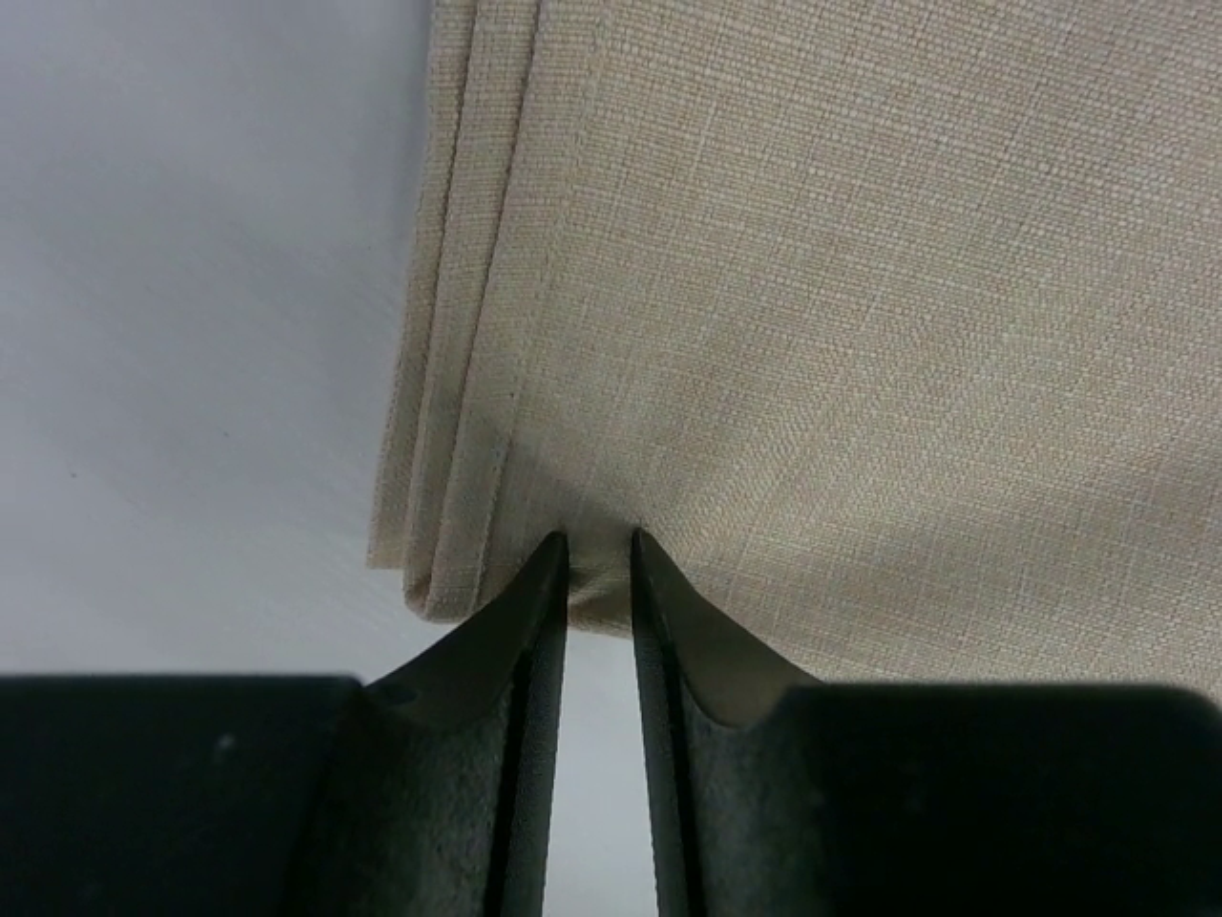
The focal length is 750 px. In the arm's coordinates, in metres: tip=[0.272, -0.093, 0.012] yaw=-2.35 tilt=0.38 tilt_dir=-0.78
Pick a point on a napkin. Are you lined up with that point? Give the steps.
Napkin: at (821, 287)
Spot straight below the gripper: (596, 554)
Gap right in the picture ≈ 0.036 m
Gap up in the picture ≈ 0.055 m
Picture right, in the arm's axes = (cos(yaw), sin(yaw)) = (cos(-2.35), sin(-2.35)) = (-0.703, -0.711)
Picture up, in the arm's axes = (-sin(yaw), cos(yaw)) = (0.711, -0.703)
Move = gap right × picture right + gap up × picture up = 0.036 × (-0.703, -0.711) + 0.055 × (0.711, -0.703) = (0.014, -0.064) m
Goal = tip + move = (0.272, -0.093) + (0.014, -0.064) = (0.286, -0.157) m
Distance to move = √(0.014² + (-0.064)²) = 0.066 m
Lined up (within 0.02 m)? 0.066 ≥ 0.02, so no
